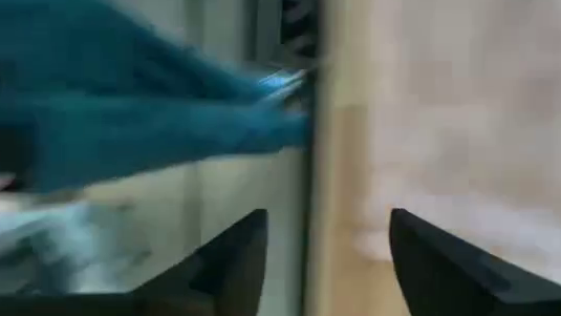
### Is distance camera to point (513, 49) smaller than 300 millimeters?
yes

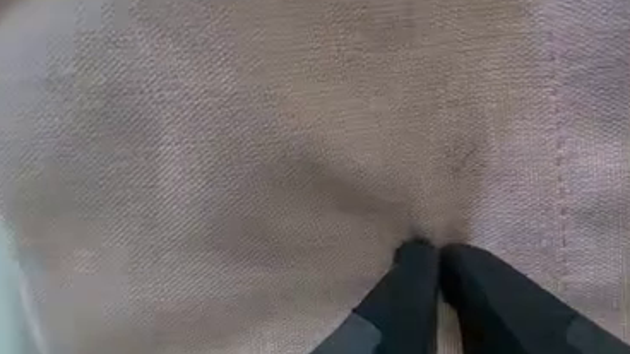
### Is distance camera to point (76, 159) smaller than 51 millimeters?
no

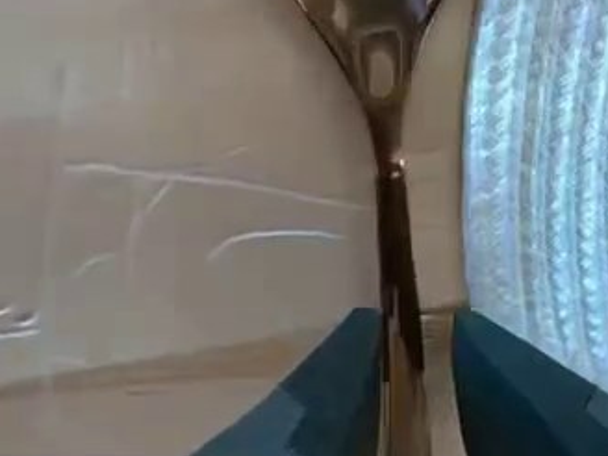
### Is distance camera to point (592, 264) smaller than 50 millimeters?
no

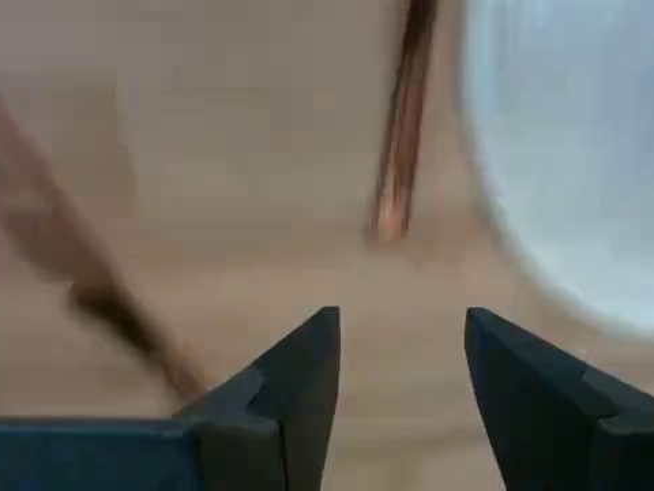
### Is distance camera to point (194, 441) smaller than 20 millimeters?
no

